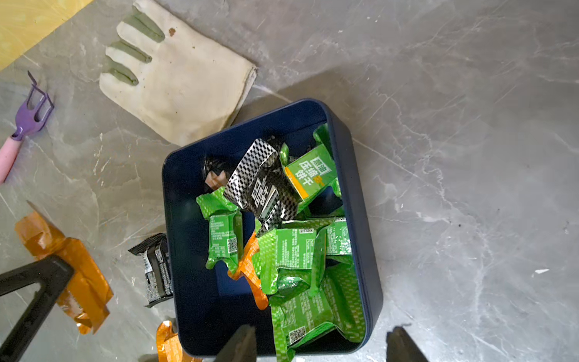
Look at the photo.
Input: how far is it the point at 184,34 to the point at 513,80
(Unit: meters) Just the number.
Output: 0.373
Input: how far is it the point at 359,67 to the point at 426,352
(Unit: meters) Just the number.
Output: 0.253
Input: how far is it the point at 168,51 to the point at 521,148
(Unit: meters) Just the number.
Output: 0.414
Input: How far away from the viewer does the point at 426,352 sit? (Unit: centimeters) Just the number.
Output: 20.7
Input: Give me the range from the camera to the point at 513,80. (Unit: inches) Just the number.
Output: 7.8
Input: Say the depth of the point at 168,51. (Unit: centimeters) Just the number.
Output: 37.4
